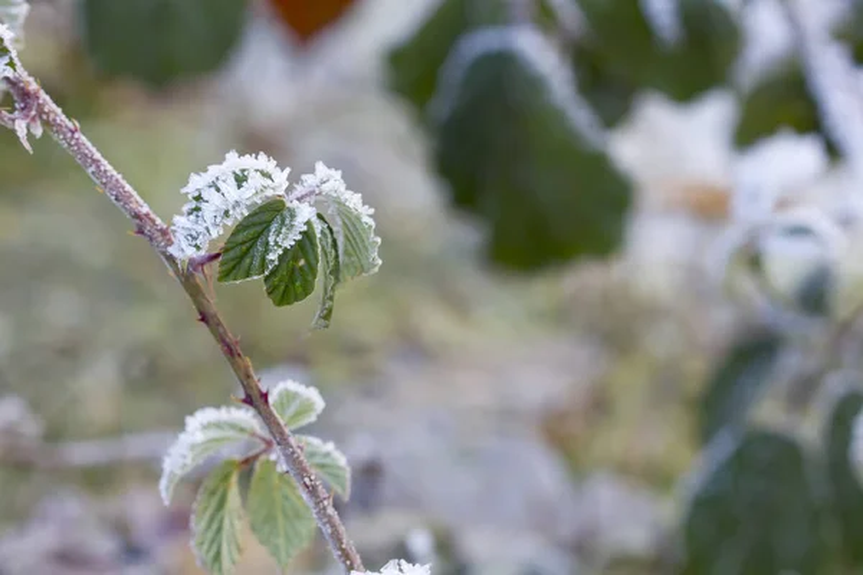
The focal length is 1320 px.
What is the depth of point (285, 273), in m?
0.283
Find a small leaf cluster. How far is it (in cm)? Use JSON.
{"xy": [278, 229], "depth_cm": 28.0}
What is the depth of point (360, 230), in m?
0.291
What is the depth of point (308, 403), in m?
0.328
